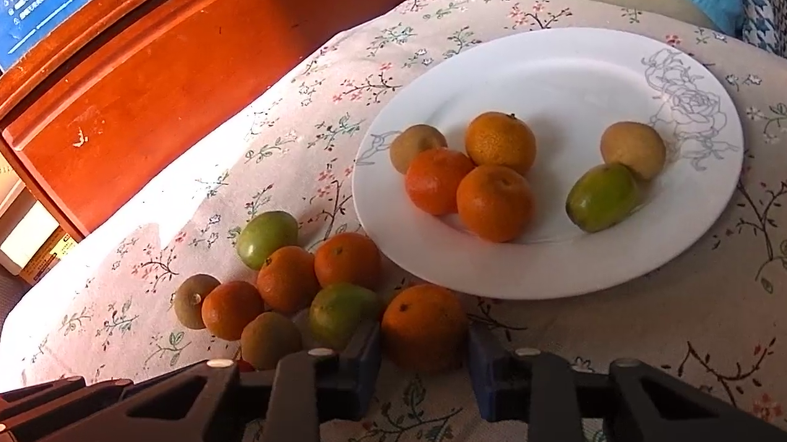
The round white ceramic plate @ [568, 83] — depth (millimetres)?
256 mm
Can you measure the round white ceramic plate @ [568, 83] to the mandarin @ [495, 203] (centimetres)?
12.2 cm
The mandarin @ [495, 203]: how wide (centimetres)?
3.1 cm
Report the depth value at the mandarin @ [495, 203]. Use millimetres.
180 mm
